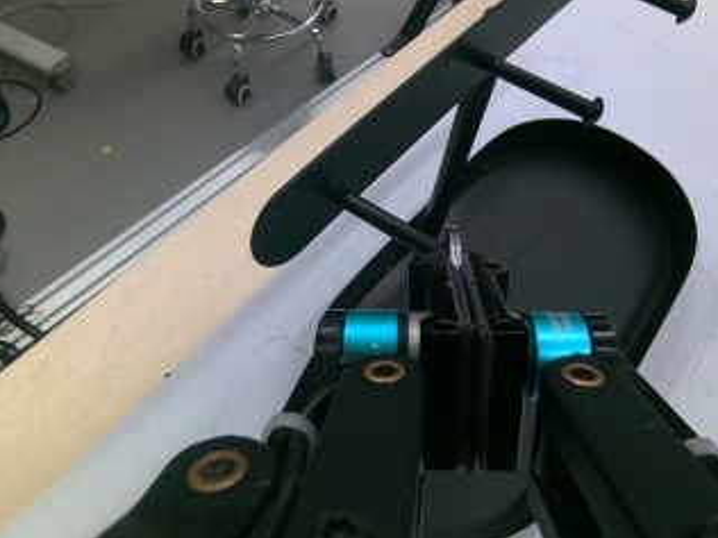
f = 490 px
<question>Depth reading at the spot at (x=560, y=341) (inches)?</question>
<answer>3 inches</answer>
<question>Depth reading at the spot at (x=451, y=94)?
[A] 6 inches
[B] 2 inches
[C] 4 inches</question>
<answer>A</answer>
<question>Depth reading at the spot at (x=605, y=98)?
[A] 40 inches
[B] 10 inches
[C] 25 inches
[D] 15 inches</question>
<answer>D</answer>
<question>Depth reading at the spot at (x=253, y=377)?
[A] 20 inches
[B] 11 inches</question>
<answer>B</answer>
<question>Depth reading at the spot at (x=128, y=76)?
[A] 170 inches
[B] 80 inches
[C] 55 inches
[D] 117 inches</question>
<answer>C</answer>
